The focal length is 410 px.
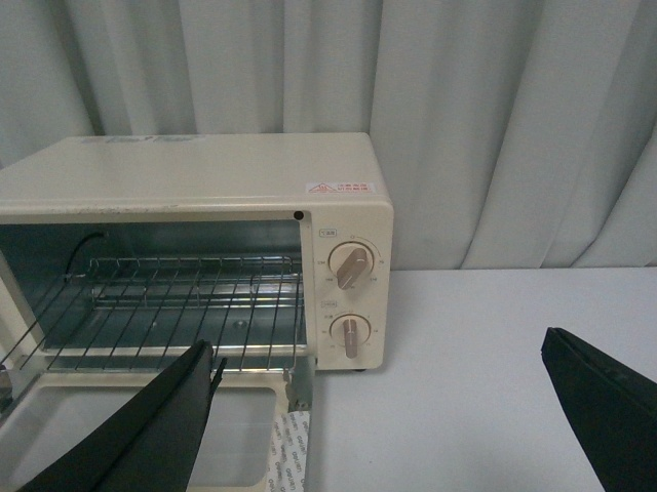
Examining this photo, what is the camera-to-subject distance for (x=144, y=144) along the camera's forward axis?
441 mm

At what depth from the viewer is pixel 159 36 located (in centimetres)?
42.4

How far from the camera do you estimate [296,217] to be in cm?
32.3

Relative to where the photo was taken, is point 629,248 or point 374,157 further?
point 629,248

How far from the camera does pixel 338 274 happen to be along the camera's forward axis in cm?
33.6

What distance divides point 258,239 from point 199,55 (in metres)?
0.216

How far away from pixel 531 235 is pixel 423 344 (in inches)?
8.94

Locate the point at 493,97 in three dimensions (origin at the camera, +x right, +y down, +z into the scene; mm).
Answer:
(188, -176, 465)

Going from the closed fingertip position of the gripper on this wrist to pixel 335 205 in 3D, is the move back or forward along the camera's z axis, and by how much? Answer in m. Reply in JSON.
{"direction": "forward", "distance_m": 0.209}

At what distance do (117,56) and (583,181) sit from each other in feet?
1.863

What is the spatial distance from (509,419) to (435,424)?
7.3 cm

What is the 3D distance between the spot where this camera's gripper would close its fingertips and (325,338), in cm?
28.6

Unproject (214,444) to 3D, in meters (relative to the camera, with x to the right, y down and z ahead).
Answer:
(-0.103, 0.174, 0.364)

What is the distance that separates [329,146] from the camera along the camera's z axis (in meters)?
0.432

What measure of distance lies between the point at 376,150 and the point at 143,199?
27.6 centimetres

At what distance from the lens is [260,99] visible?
0.460 m

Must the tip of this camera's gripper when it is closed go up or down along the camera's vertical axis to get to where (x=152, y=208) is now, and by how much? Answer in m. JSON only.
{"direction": "up", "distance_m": 0.055}

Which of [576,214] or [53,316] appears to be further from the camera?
[576,214]

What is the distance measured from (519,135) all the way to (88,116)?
499 millimetres

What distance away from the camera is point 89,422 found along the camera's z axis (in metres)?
0.377

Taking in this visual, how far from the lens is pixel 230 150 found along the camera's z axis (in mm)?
423

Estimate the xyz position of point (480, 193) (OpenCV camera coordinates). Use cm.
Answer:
(19.8, -7.5, 53.2)

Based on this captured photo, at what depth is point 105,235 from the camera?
0.494 meters

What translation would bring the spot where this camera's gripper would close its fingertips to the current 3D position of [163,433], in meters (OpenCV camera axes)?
(-0.039, 0.012, -0.025)

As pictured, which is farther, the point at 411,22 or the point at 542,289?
the point at 542,289
